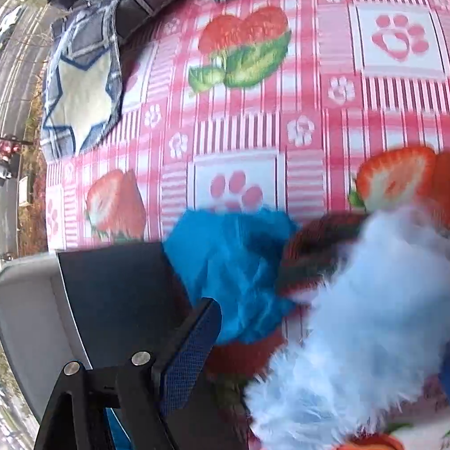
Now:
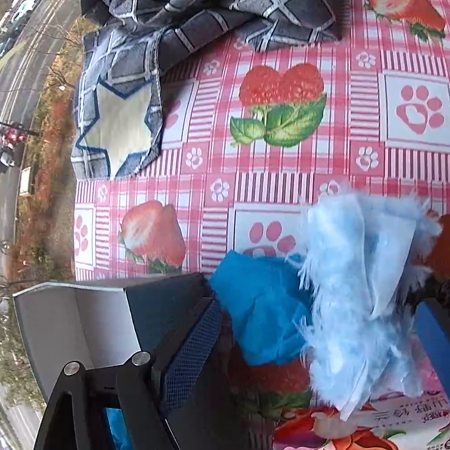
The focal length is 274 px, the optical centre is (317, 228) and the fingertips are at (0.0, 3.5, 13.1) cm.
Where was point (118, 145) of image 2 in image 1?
[81, 119]
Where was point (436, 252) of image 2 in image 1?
[435, 193]
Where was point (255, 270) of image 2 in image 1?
[206, 223]
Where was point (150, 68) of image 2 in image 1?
[109, 35]
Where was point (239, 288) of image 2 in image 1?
[189, 247]
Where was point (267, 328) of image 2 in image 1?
[225, 295]
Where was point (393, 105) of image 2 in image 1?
[368, 33]
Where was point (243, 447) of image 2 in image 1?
[231, 443]
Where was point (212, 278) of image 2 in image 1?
[166, 242]
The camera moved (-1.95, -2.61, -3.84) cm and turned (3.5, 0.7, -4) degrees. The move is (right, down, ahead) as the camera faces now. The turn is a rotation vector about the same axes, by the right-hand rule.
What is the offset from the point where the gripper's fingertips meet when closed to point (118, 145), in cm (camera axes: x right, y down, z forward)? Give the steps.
Match in image 1: (81, 119)
Lens distortion: too large to triangulate
Estimated depth ≈ 22.0 cm
Right of the camera ≈ -20.7 cm
Down from the camera ≈ -8.6 cm
From the fingertips = (right, down, depth) − fingertips = (-20.7, -8.6, 22.0) − (0.0, 3.5, 13.1) = (-20.7, -12.1, 8.9) cm
Between the fingers? no
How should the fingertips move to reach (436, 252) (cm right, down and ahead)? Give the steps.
Match in image 1: (435, 193)
Lens distortion: too large to triangulate
Estimated depth ≈ 20.6 cm
Right of the camera ≈ 9.6 cm
Down from the camera ≈ 2.0 cm
From the fingertips = (right, down, depth) − fingertips = (9.6, 2.0, 20.6) − (0.0, 3.5, 13.1) = (9.6, -1.5, 7.5) cm
Between the fingers? no
